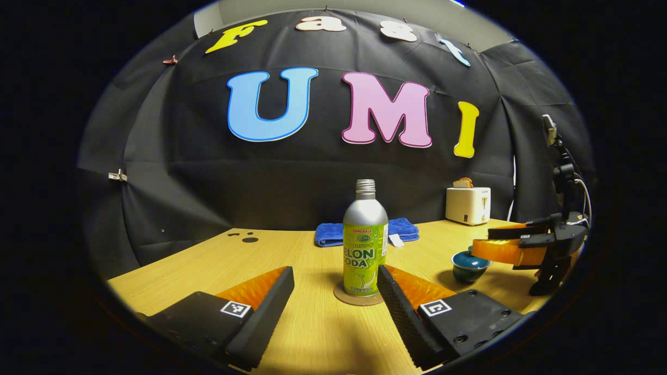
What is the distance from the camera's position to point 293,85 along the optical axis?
1.381 ft

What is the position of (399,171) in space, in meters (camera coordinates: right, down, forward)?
(0.207, -0.058, 0.514)

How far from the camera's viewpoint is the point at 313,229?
1.695 feet

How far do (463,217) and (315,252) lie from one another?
1.754 feet

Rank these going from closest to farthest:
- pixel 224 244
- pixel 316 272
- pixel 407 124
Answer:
pixel 316 272 < pixel 224 244 < pixel 407 124

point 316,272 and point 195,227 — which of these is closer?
point 316,272

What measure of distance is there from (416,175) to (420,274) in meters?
0.383

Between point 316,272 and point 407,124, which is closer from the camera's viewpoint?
point 316,272

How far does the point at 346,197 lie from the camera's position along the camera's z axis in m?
0.504

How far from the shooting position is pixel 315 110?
439 mm

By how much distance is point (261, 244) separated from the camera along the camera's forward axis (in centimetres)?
39.9

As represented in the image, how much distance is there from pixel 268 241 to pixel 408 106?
2.017 feet

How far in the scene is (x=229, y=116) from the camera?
1.366 ft

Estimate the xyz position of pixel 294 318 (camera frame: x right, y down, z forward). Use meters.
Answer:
(-0.046, 0.175, 0.147)

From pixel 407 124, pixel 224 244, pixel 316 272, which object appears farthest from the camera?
pixel 407 124

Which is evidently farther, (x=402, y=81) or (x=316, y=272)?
(x=402, y=81)

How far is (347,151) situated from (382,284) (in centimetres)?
41.3

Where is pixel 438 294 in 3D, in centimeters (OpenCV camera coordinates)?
(6.4, 7.4, 7.2)

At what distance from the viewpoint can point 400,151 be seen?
49.7 cm

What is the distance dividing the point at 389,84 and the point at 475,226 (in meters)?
0.619

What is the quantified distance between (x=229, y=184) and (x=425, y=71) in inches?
32.30

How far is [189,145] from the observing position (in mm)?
415

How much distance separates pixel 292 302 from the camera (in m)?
0.178
